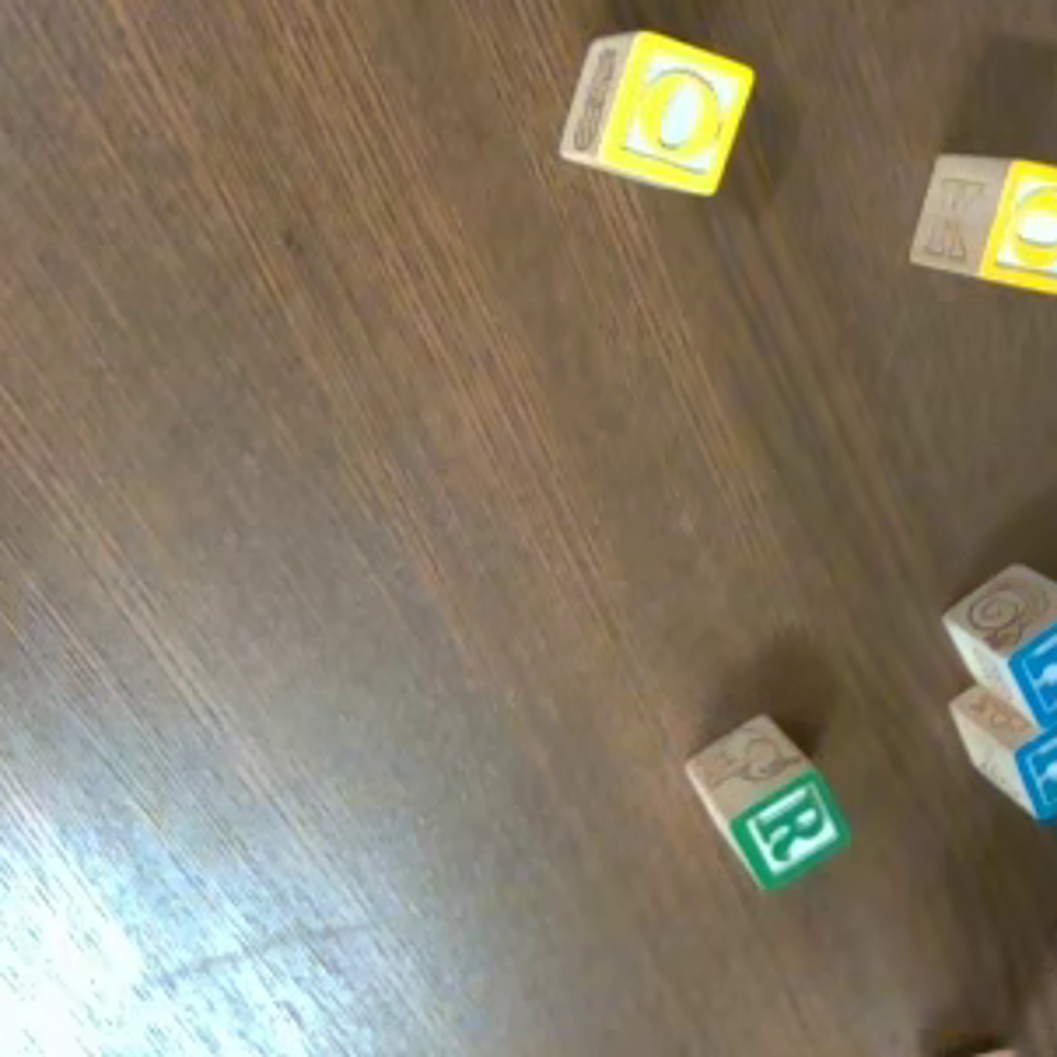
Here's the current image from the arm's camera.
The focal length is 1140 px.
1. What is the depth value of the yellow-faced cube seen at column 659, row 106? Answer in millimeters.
around 257 millimeters
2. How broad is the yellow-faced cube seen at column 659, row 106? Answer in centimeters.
around 3.9 centimeters
